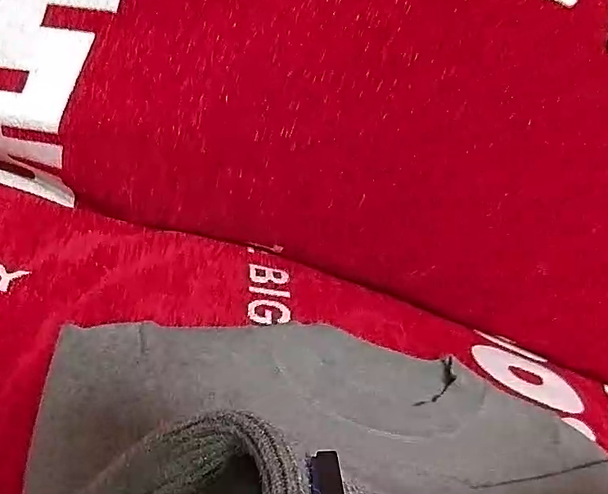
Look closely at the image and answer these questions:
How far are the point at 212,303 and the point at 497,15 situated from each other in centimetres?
30.4

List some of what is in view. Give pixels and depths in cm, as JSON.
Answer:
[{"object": "grey-brown knit garment", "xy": [336, 401], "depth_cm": 31.1}, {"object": "red sofa cover", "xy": [369, 106], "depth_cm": 35.3}]

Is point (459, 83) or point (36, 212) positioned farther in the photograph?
point (36, 212)

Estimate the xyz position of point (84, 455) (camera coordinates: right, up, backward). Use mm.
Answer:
(-107, -97, -212)

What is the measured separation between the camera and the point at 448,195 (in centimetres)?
37.2

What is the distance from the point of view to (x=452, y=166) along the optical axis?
0.364 meters

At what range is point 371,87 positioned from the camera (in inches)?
13.76

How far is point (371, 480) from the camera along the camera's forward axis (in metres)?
0.269

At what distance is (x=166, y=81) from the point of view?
35.6 centimetres

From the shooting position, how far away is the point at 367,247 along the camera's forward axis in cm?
40.6

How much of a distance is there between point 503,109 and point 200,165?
0.756ft

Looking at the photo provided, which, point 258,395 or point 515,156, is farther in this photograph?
point 515,156

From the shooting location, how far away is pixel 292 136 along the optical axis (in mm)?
364

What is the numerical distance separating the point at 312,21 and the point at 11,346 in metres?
0.302

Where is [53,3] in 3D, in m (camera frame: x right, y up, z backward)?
(-0.193, 0.203, -0.334)

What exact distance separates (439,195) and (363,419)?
0.176 m

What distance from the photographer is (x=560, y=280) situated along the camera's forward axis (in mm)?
399

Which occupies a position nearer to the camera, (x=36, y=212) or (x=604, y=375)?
(x=36, y=212)
